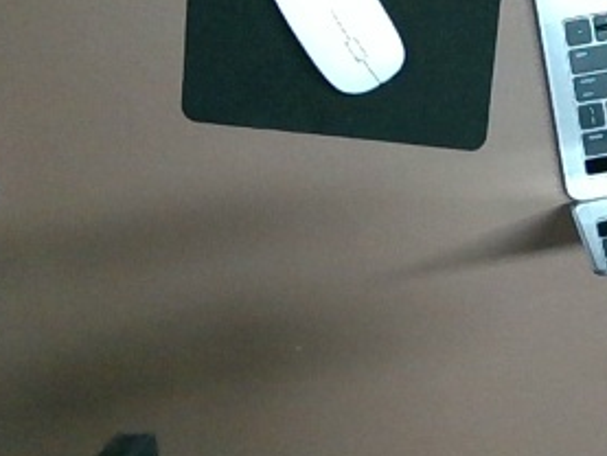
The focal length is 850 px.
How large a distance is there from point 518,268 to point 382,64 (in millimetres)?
165

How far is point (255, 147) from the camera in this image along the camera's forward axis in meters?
0.586

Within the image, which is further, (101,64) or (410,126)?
(101,64)

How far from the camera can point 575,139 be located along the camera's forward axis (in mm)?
532

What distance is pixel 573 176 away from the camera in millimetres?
538

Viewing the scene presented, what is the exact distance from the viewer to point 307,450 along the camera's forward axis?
2.073 ft

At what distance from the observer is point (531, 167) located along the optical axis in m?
0.548

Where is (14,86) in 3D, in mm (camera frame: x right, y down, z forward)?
(-192, -98, 613)

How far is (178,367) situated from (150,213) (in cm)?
11.1

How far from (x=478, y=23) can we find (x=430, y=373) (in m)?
0.243

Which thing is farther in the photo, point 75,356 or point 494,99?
point 75,356

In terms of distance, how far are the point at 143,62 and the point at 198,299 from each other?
0.166 metres

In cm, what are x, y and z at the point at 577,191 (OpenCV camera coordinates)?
(17.9, -2.3, 54.0)

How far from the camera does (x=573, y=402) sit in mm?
581

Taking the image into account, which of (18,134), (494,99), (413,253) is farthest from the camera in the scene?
(18,134)

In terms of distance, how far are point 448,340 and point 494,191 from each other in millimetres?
109

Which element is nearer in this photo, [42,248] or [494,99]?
[494,99]

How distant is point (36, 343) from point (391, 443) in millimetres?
260

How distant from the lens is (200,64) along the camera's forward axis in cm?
58.0

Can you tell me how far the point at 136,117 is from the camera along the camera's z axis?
0.599 metres

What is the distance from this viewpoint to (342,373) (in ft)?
2.008

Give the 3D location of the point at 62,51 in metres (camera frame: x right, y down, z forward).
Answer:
(-0.159, -0.120, 0.599)

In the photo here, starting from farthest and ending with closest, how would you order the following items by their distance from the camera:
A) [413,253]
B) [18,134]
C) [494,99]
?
[18,134]
[413,253]
[494,99]
